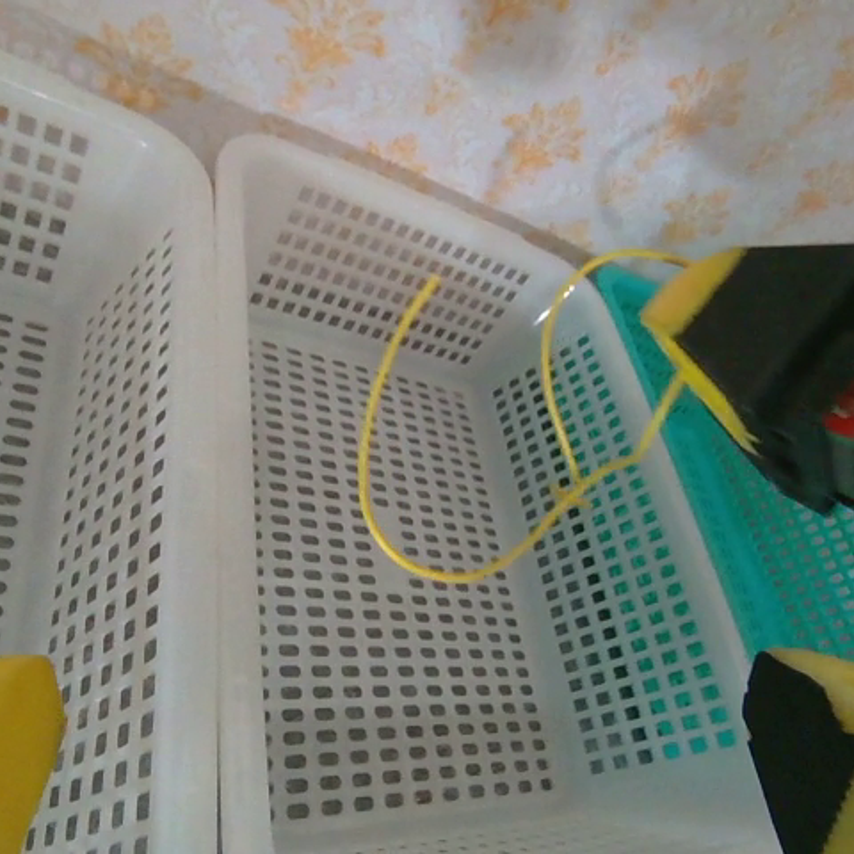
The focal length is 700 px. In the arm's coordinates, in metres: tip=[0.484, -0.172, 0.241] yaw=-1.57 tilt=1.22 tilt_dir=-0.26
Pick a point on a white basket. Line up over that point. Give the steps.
White basket: pixel (20, 230)
Spot straight below the gripper: (107, 836)
Offset right in the image ~ -0.092 m
Offset up in the image ~ 0.241 m
Image right, in the arm's axes = (cos(yaw), sin(yaw)) = (cos(-1.57), sin(-1.57)) = (0.001, -1.000)
Image up, in the arm's axes = (-sin(yaw), cos(yaw)) = (1.000, 0.001)
Move = offset right * image right + offset up * image up = -0.092 * (0.001, -1.000) + 0.241 * (1.000, 0.001) = (0.241, 0.092) m
Target = tip + move = (0.484, -0.172) + (0.241, 0.092) = (0.725, -0.080) m
Distance to move = sqrt(0.241**2 + 0.092**2) = 0.258 m
Lined up before moving (within 0.02 m)? 0.258 >= 0.02, so no
